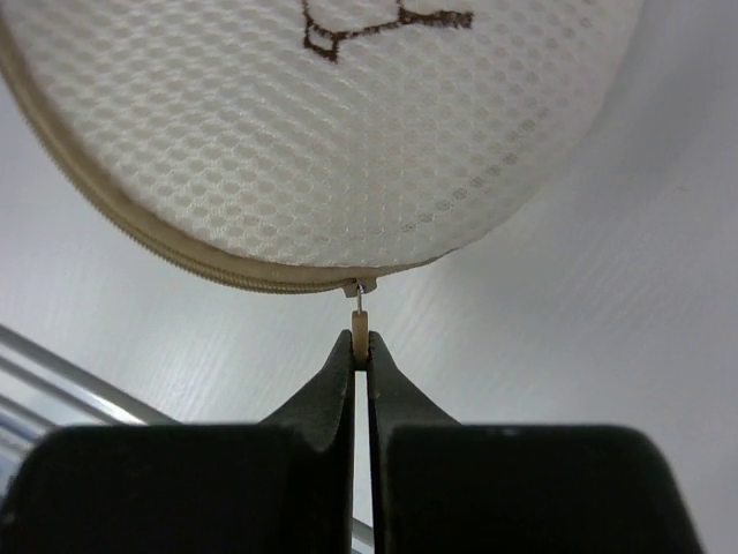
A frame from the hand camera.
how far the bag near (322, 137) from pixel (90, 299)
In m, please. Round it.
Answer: about 0.20 m
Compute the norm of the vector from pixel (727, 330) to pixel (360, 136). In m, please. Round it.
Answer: about 0.19 m
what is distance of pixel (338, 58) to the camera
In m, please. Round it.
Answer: about 0.10 m
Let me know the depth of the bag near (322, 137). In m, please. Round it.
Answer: about 0.10 m
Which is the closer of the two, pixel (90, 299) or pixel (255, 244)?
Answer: pixel (255, 244)
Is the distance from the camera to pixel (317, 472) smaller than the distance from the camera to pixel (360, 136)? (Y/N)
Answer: Y
